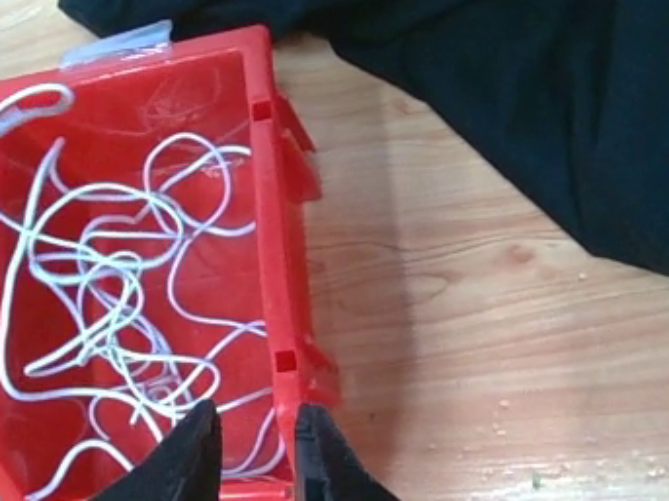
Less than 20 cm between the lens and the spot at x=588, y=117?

No

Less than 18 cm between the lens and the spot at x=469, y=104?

No

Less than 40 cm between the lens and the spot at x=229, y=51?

Yes

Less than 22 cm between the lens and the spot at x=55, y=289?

No

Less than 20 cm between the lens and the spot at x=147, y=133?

No

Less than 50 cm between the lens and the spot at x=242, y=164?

Yes

